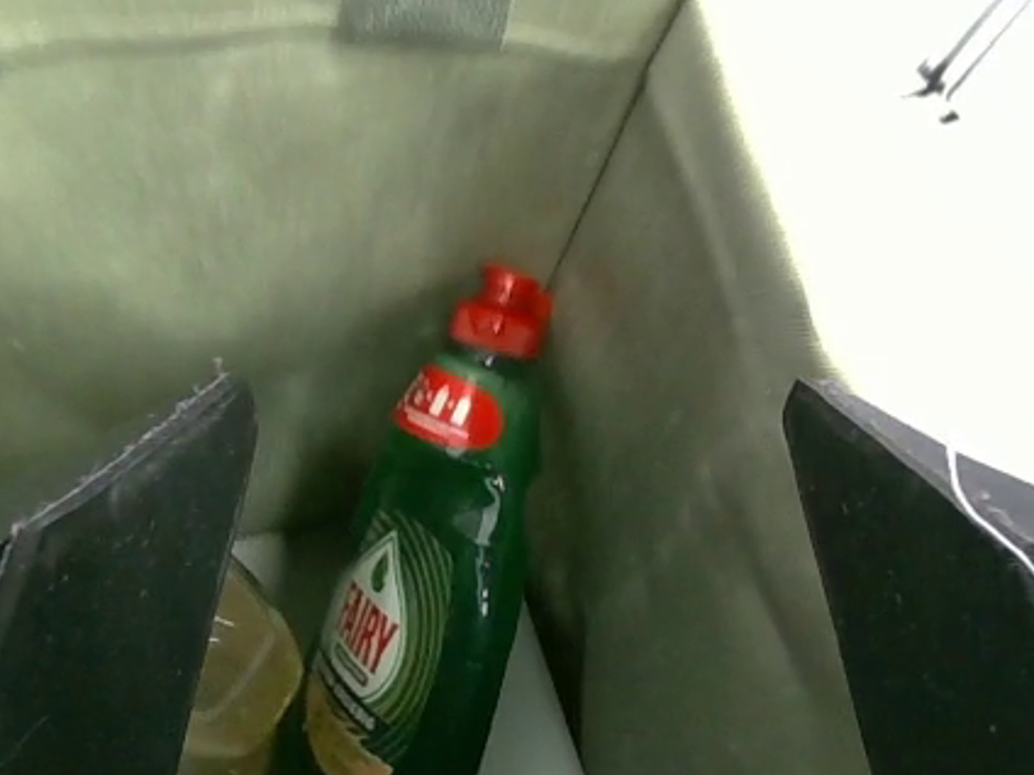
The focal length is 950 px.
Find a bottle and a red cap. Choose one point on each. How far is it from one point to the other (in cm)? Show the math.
Bottle: at (381, 739), depth ≈ 29.3 cm
Red cap: at (506, 315), depth ≈ 30.4 cm
Difference in the image plane ≈ 13.7 cm
Depth difference = 30.4 - 29.3 = 1.1 cm
Straight-line distance = √(difference in the image plane² + depth difference²) = √(13.7² + 1.1²) = 13.7 cm
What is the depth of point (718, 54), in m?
0.222
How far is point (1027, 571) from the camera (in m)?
0.081
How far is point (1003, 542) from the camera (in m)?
0.086
